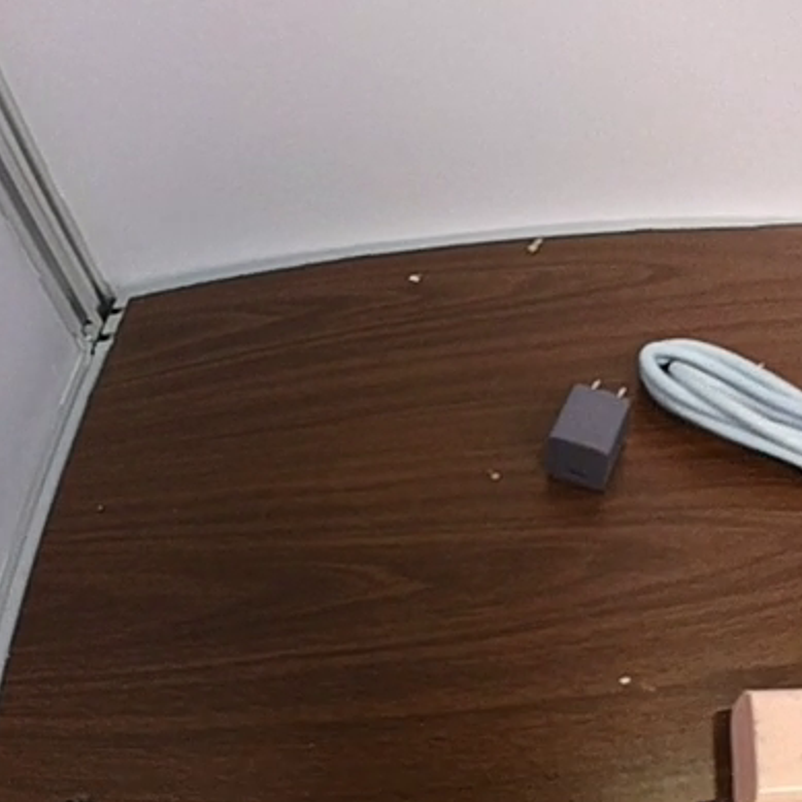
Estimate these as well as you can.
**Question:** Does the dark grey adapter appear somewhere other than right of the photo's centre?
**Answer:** No.

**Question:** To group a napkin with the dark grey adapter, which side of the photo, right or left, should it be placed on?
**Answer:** Right.

